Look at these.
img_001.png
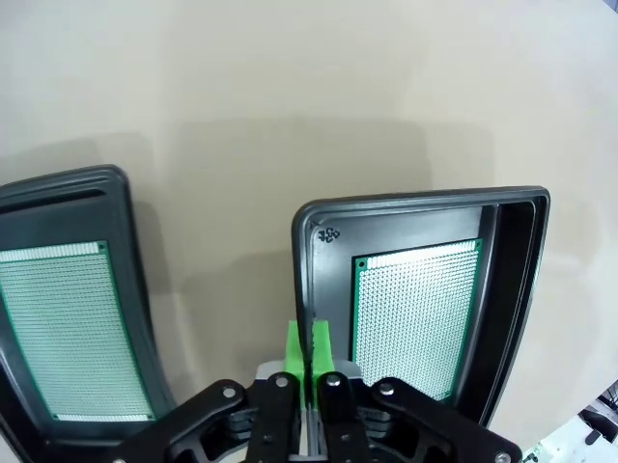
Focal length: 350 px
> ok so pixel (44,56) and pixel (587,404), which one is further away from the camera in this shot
Pixel (587,404).
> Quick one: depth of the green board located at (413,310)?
Approx. 16.1 centimetres.
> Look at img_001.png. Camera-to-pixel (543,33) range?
Approx. 20.0 centimetres.
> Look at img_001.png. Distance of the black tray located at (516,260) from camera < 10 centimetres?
No.
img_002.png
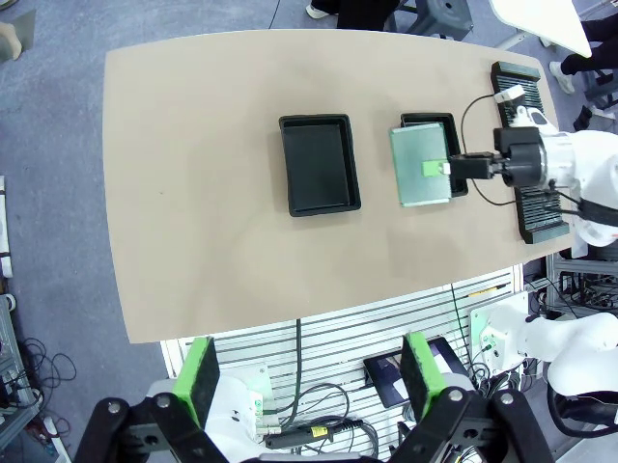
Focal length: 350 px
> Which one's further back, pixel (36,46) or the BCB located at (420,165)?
Pixel (36,46).
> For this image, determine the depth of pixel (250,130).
Approx. 63.7 centimetres.
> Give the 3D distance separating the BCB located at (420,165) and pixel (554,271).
Approx. 186.2 centimetres.
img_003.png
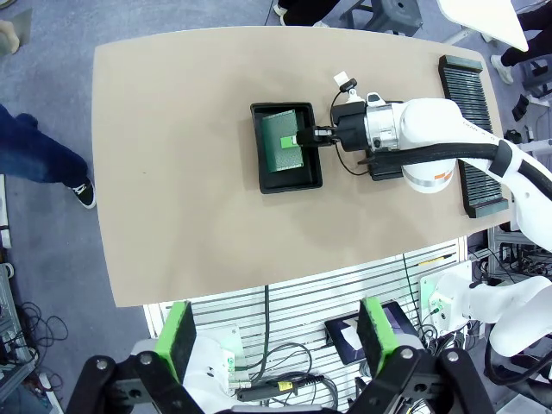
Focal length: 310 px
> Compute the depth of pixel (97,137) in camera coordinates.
Approx. 57.6 centimetres.
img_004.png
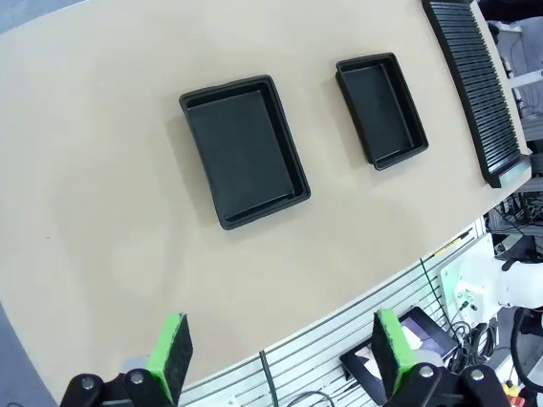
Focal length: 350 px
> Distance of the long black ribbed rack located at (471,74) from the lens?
Approx. 65.3 centimetres.
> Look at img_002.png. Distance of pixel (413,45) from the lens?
Approx. 71.6 centimetres.
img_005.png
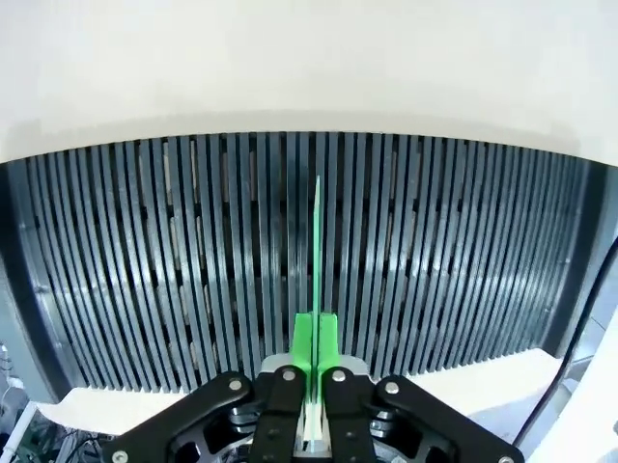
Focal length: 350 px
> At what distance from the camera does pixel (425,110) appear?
Approx. 20.2 centimetres.
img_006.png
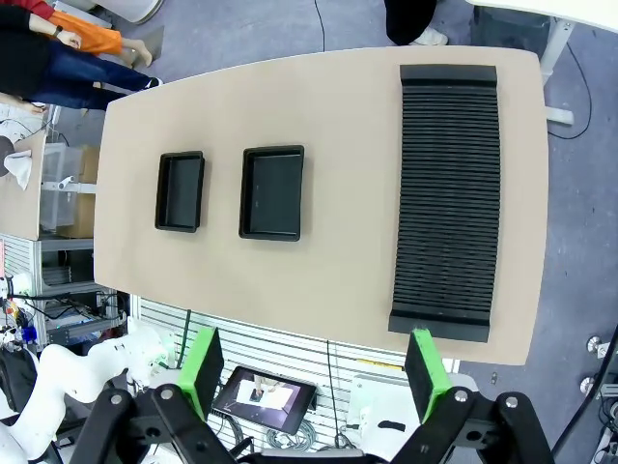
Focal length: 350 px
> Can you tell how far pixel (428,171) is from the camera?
Approx. 57.5 centimetres.
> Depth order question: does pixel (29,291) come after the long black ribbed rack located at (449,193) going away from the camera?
Yes.
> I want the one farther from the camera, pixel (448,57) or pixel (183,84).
Pixel (183,84).
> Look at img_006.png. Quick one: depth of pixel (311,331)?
Approx. 69.2 centimetres.
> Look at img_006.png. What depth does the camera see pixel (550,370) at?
Approx. 123.3 centimetres.
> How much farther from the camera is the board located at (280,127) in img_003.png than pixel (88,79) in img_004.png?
21.4 centimetres.
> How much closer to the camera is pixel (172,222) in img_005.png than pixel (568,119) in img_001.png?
3.9 centimetres.
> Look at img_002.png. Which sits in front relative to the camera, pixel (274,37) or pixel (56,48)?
Pixel (274,37).
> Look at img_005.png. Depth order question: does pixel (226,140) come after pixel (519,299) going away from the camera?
No.
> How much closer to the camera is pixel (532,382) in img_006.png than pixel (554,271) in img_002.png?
47.8 centimetres.
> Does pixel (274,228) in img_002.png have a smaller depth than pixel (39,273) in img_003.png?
Yes.
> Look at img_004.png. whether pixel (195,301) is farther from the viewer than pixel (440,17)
No.
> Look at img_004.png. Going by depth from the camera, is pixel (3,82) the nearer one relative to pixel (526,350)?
Yes.
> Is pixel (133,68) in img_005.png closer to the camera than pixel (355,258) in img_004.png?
Yes.
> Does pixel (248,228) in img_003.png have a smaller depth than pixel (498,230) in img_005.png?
No.
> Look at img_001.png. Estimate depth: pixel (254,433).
Approx. 8.4 centimetres.
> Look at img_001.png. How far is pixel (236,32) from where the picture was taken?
Approx. 15.1 centimetres.
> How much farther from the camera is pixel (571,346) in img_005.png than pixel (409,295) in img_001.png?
8.7 centimetres.
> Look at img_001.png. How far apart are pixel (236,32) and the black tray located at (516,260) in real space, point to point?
Approx. 18.1 centimetres.
